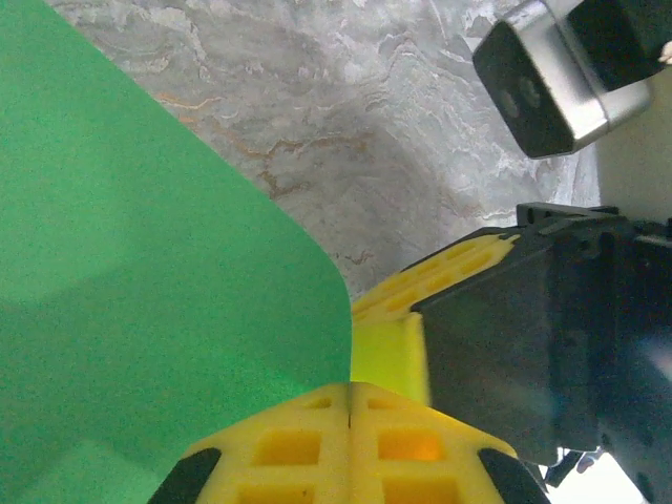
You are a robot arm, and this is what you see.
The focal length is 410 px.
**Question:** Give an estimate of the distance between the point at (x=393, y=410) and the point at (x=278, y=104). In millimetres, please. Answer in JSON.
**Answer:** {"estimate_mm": 119}

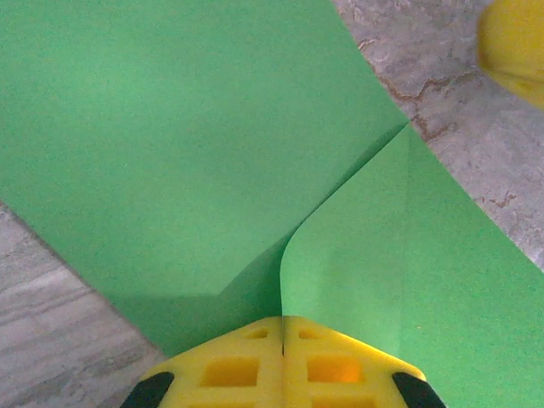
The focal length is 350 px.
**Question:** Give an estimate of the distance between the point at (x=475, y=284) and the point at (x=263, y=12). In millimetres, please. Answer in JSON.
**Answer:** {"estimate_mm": 113}

